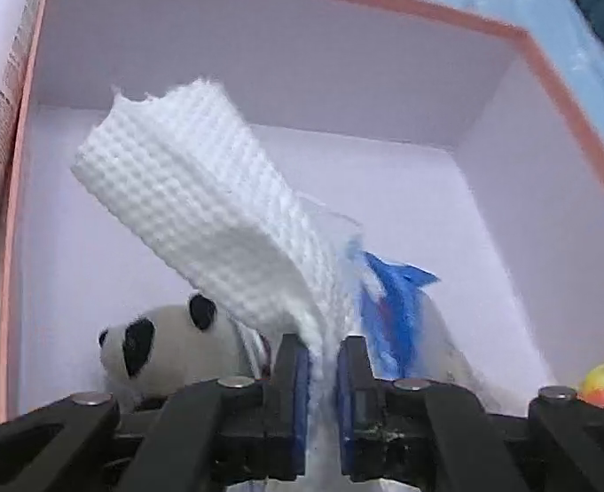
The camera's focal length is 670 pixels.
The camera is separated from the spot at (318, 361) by 14.2 cm.
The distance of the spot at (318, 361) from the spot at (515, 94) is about 34.1 cm.
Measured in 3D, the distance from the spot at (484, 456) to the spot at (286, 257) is 8.2 cm.
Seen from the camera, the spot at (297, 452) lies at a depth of 9.6 cm.
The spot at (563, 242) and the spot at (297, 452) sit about 32.9 cm from each other.
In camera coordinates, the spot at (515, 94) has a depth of 42.6 cm.
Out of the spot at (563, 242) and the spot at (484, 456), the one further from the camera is the spot at (563, 242).
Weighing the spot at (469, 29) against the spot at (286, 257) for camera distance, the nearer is the spot at (286, 257).
